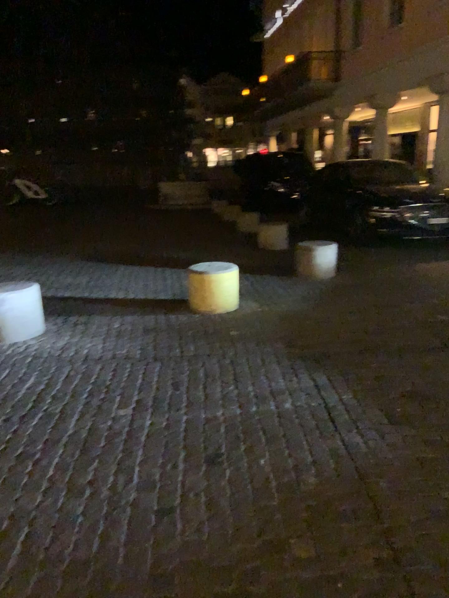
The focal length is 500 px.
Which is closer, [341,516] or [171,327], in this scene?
[341,516]

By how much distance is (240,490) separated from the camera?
86.1 inches

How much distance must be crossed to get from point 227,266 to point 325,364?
176 centimetres

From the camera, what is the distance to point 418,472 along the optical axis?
2.28 m

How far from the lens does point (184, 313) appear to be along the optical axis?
4.82 metres

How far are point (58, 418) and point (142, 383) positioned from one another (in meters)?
0.63

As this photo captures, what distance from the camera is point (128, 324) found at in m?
4.52

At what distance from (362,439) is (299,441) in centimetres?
33

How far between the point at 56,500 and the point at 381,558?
1.34 metres

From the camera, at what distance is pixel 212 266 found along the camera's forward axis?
497cm

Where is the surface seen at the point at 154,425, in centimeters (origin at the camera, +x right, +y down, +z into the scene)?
(-38, 73, 275)

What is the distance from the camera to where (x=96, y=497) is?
215 centimetres

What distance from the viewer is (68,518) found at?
80.0 inches

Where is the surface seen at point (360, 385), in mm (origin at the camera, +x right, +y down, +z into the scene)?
(880, 600, 3199)

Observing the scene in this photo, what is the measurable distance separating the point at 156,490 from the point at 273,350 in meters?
1.87

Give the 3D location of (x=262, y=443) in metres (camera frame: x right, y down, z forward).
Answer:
(0.20, 0.78, 2.55)

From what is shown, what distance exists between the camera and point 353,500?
2111 mm

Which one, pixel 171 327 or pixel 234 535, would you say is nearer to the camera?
pixel 234 535

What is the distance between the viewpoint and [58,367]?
3.60 meters

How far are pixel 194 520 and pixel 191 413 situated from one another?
91 cm
